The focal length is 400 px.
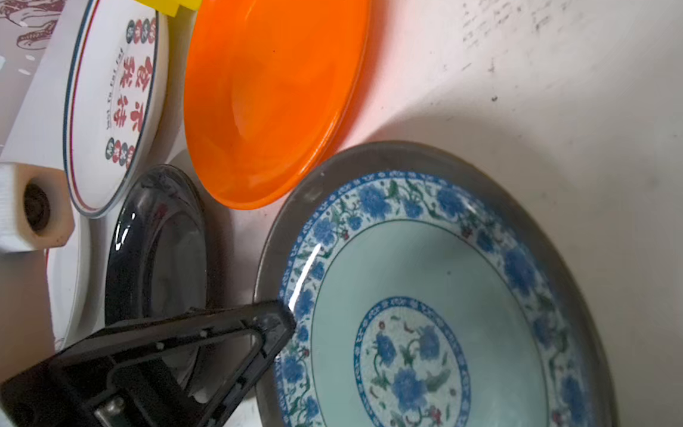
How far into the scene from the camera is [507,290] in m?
0.112

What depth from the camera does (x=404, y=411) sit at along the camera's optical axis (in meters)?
0.140

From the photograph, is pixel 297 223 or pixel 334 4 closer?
pixel 297 223

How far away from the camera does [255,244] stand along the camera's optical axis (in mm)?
241

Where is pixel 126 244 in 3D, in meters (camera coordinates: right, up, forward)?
(-0.152, -0.023, 0.334)

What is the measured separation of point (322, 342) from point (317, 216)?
0.048 metres

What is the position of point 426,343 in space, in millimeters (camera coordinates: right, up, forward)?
(30, -43, 135)

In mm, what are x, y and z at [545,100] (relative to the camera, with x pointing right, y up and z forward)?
(67, 35, 123)

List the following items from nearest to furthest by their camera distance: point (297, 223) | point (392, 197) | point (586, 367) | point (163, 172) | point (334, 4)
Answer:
1. point (586, 367)
2. point (392, 197)
3. point (297, 223)
4. point (334, 4)
5. point (163, 172)

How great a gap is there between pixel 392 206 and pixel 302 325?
6.7cm

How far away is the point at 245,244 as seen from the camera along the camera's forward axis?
248mm

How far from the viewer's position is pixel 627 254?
0.100 m

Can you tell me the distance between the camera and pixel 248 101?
0.252 meters

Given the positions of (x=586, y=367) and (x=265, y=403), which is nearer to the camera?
(x=586, y=367)

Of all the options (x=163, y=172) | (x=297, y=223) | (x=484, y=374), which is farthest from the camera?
(x=163, y=172)

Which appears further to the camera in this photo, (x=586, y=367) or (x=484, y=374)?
(x=484, y=374)

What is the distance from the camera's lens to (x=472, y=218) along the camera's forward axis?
120 mm

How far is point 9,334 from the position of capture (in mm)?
176

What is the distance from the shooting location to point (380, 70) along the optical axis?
0.590ft

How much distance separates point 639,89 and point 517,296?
0.216ft

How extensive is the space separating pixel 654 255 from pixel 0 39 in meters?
0.797

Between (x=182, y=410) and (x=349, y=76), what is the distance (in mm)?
153

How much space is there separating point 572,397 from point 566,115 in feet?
0.259
